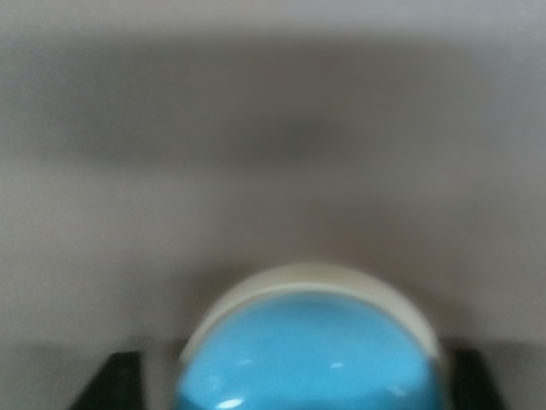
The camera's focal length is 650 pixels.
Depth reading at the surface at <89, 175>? roughly 15.7cm
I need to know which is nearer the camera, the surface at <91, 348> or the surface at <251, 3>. the surface at <251, 3>
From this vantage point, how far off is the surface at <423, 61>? roughly 13.9cm
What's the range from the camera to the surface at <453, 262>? roughly 14.8cm
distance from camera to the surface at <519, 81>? roughly 13.7cm
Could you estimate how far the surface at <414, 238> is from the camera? roughly 14.8cm
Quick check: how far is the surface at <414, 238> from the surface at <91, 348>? roughly 8.3cm
